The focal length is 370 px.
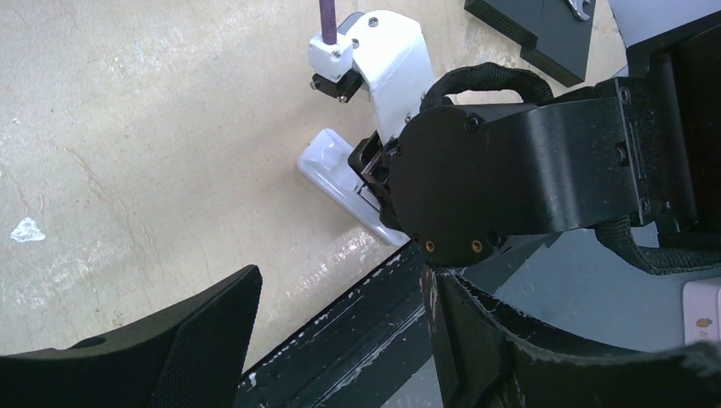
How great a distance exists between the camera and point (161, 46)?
0.290 metres

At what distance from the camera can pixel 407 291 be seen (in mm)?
377

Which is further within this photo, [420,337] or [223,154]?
[420,337]

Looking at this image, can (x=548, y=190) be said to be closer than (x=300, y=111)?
Yes

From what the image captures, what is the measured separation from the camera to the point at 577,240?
495 mm

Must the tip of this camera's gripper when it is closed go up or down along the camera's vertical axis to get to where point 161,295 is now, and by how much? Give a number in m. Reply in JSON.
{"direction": "down", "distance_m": 0.044}

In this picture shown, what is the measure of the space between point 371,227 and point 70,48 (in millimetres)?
274

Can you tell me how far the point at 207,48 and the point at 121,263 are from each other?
0.186 m

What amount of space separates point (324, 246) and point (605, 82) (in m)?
0.264

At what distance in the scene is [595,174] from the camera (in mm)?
106

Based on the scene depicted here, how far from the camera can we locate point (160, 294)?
28.1 cm

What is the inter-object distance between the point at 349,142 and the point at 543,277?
0.304 metres

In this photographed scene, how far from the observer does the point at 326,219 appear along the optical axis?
1.132ft

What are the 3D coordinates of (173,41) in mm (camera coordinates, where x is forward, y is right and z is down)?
(294, -156, -135)

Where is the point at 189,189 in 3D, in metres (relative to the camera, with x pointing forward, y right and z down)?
(0.294, -0.143, -0.014)

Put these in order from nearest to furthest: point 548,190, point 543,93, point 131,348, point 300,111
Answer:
1. point 131,348
2. point 548,190
3. point 543,93
4. point 300,111

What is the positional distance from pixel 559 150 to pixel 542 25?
0.452 metres

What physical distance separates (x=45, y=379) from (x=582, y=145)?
0.124m

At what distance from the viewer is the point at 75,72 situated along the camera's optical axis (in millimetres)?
264

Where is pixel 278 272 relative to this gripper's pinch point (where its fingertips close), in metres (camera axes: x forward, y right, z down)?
(0.174, -0.070, 0.033)

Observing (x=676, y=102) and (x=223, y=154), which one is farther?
(x=223, y=154)

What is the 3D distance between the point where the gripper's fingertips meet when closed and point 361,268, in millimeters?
213

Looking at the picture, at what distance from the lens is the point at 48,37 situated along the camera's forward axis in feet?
0.847

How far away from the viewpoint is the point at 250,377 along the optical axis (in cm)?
30.6

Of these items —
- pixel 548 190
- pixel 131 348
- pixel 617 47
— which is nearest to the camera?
pixel 131 348

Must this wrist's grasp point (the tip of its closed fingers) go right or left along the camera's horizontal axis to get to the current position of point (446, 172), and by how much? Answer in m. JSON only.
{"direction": "right", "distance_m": 0.035}

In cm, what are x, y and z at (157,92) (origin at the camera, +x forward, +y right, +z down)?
(28.7, -16.5, -9.1)
